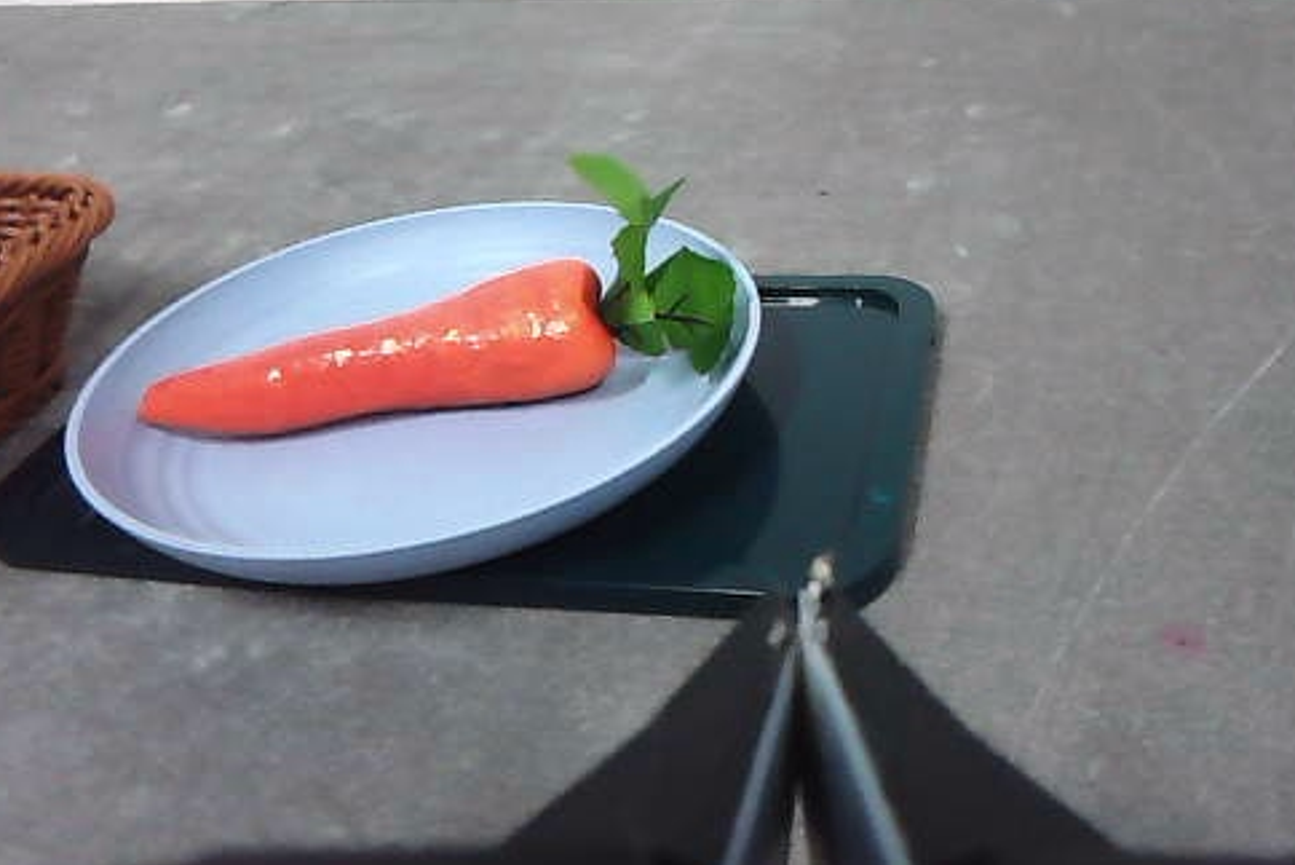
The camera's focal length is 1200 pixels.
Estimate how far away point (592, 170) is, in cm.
34.6
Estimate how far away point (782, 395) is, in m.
0.381
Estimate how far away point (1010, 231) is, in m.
0.473
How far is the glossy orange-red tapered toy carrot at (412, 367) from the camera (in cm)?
35.8
